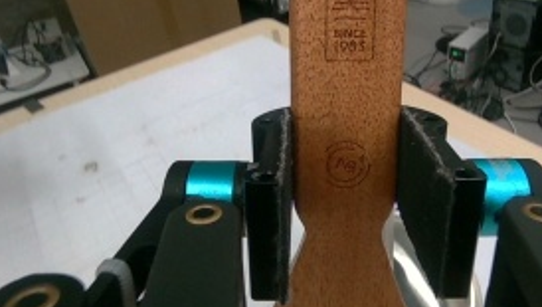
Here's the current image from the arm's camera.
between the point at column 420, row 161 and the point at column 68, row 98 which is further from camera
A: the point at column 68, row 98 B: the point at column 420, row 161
A
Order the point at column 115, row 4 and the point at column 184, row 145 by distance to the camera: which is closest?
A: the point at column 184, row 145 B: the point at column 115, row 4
A
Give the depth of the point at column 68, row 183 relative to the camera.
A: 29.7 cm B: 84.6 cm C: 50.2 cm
C
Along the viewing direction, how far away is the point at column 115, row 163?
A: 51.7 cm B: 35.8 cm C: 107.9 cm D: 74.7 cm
A
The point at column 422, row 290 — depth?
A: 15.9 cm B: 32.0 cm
B
